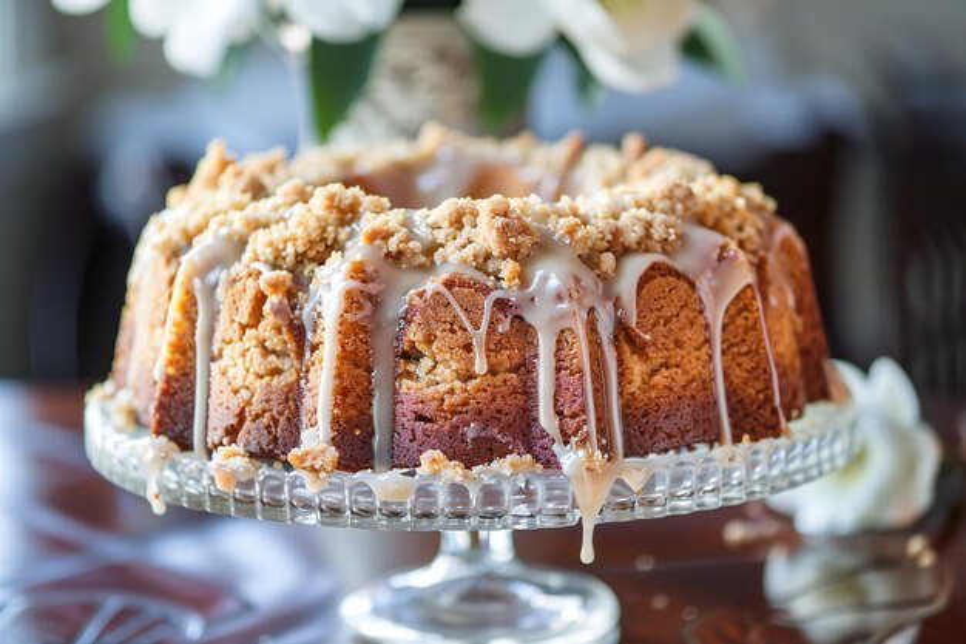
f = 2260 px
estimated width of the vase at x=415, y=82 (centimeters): 7.5
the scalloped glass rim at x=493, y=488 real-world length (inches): 10.4
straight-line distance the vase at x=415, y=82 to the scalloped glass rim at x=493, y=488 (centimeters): 36.7
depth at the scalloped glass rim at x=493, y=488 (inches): 30.7
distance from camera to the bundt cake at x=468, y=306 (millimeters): 788
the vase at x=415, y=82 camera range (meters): 1.101
